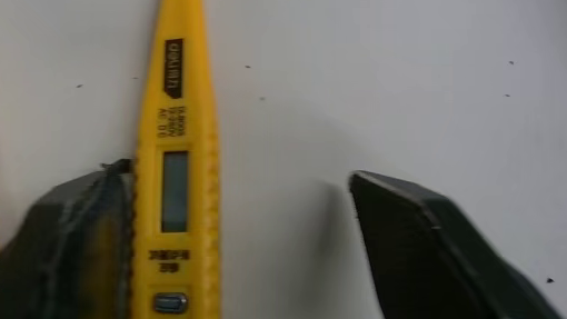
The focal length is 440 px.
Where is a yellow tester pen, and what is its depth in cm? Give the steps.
Position in the image: (175, 179)
Endpoints: (136, 167), (219, 167)
Apparent size = 219 − 136 = 83 px
Physical size ≈ 1.8 cm
Distance from the camera = focal length × physical size ÷ apparent size = 440 × 1.8 ÷ 83 = 9.5 cm
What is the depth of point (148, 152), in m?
0.095
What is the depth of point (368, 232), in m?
0.093
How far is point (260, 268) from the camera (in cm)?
9.7
